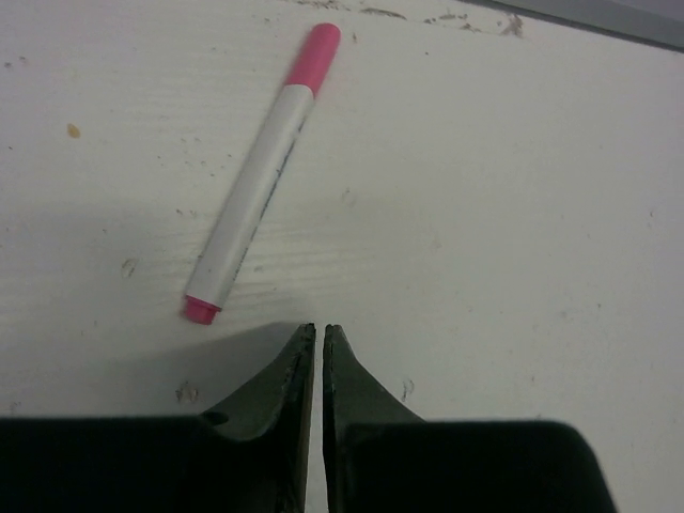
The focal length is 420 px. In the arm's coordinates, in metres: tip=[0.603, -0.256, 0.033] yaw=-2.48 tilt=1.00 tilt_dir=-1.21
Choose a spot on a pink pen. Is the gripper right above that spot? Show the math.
Pink pen: pixel (217, 267)
Spot straight below the gripper: (310, 325)
Error right in the image: about -0.036 m
Error up in the image: about 0.020 m
Image right, in the arm's axes = (cos(yaw), sin(yaw)) = (cos(-2.48), sin(-2.48)) = (-0.789, -0.614)
Image up, in the arm's axes = (-sin(yaw), cos(yaw)) = (0.614, -0.789)
Move = error right * image right + error up * image up = -0.036 * (-0.789, -0.614) + 0.020 * (0.614, -0.789) = (0.041, 0.006) m
Target = tip + move = (0.603, -0.256) + (0.041, 0.006) = (0.644, -0.250) m
Length of the move = sqrt(0.041^2 + 0.006^2) = 0.041 m
Lined up (within 0.02 m)? 0.041 >= 0.02, so no
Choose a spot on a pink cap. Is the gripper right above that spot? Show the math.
Pink cap: pixel (316, 53)
Spot straight below the gripper: (310, 325)
Error right in the image: about -0.003 m
Error up in the image: about 0.105 m
Image right, in the arm's axes = (cos(yaw), sin(yaw)) = (cos(-2.48), sin(-2.48)) = (-0.789, -0.614)
Image up, in the arm's axes = (-sin(yaw), cos(yaw)) = (0.614, -0.789)
Move = error right * image right + error up * image up = -0.003 * (-0.789, -0.614) + 0.105 * (0.614, -0.789) = (0.067, -0.081) m
Target = tip + move = (0.603, -0.256) + (0.067, -0.081) = (0.670, -0.337) m
Length of the move = sqrt(0.067^2 + (-0.081)^2) = 0.105 m
Lined up (within 0.02 m)? 0.105 >= 0.02, so no
